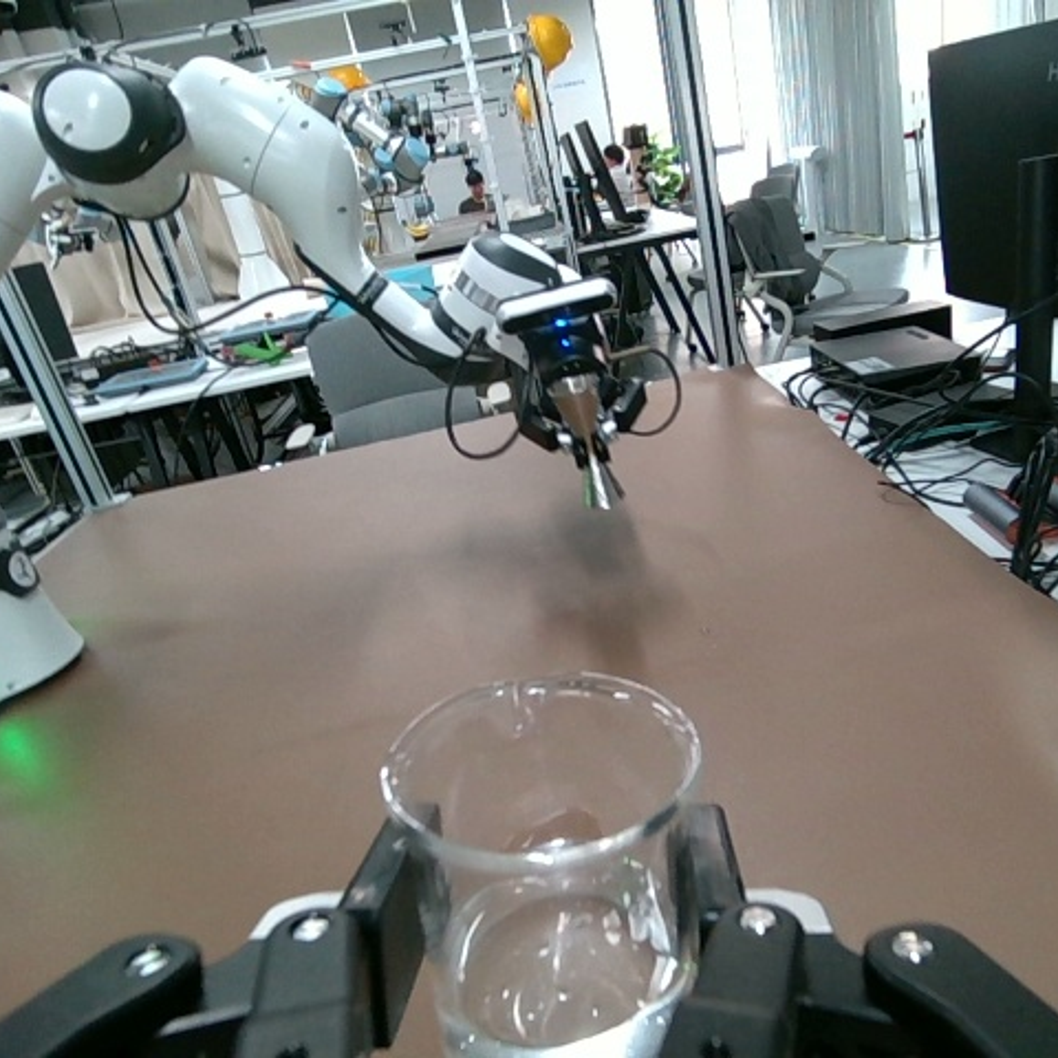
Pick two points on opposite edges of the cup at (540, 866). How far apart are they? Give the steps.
Real size ≈ 4.1 cm
Opposite edges: (417, 866), (675, 866)
Apparent size = 675 − 417 = 258 px
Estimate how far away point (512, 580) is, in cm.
93.8
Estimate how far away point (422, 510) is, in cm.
118.7
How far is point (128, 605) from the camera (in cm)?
107.1
